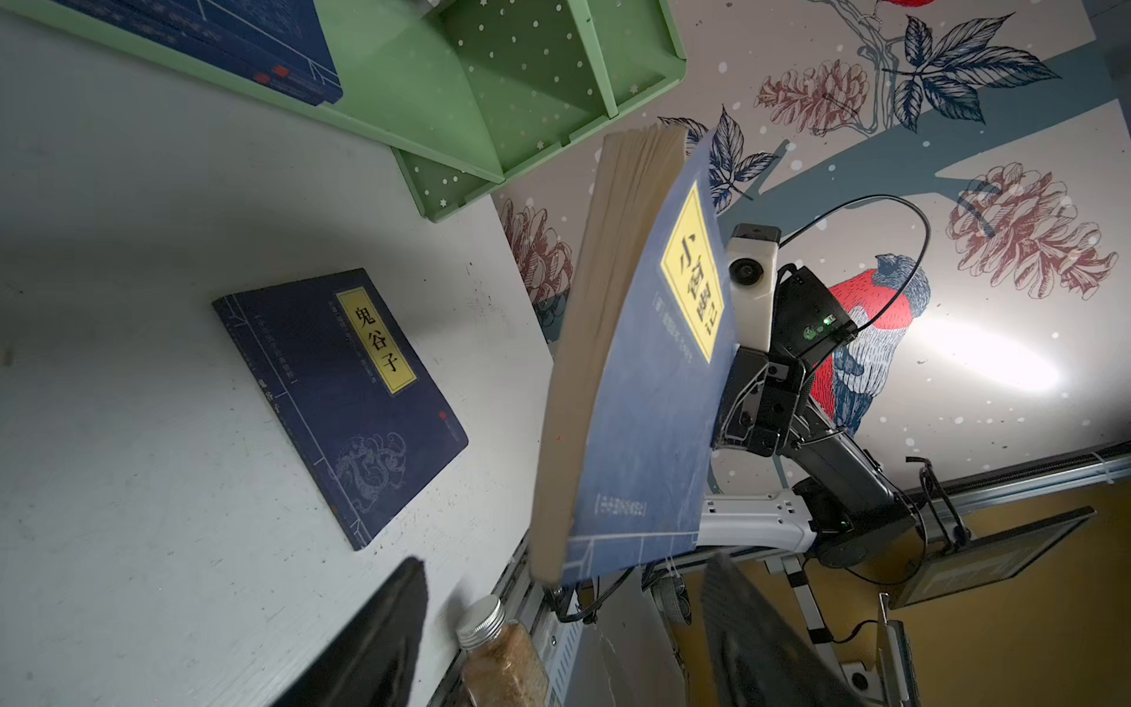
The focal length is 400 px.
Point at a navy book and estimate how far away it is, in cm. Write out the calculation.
Position in the image: (363, 410)
Edges: (284, 427), (414, 351)
Apparent size = √((414 − 284)² + (427 − 351)²) = 151 px
Actual size ≈ 12.6 cm
Distance from the camera = focal length × actual size / apparent size = 400 × 12.6 / 151 = 33.4 cm
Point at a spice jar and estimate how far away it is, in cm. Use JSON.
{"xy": [504, 673], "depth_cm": 31.7}
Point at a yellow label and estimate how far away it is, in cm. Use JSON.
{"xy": [379, 342], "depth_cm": 35.2}
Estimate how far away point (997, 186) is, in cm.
62.6
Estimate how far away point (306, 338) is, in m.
0.295
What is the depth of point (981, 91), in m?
0.616
